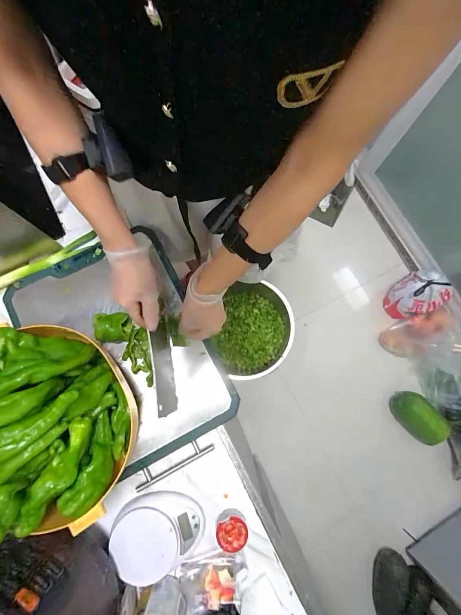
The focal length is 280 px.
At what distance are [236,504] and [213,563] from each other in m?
0.089

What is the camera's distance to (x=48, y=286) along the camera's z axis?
1.793ft

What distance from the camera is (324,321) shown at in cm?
159.7

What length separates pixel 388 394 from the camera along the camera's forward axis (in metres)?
1.277

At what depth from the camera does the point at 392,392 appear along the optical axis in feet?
4.186

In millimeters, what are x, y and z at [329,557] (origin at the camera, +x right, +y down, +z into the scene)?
(406, 1028, 1153)

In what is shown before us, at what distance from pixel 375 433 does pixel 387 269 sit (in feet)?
2.708

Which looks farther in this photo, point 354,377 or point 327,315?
point 327,315

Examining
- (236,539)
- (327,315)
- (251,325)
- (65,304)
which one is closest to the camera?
(236,539)

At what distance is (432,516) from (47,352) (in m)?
1.597

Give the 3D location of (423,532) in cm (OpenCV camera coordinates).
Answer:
(81.4, 94.8, 118.3)

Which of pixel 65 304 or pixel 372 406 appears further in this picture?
pixel 372 406

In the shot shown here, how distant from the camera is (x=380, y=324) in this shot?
4.656 feet

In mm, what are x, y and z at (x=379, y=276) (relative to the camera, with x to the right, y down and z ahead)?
(805, -168, 1515)

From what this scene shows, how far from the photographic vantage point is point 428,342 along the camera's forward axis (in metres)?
1.176

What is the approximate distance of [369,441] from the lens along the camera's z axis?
1.259 metres

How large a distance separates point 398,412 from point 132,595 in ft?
3.878

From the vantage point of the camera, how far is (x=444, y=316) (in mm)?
1230

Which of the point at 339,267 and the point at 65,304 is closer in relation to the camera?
the point at 65,304

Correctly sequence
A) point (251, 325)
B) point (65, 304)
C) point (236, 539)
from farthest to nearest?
point (251, 325) > point (65, 304) > point (236, 539)

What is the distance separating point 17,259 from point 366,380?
4.618ft

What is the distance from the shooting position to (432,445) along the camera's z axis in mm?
1161

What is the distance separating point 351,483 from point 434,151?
1.527m
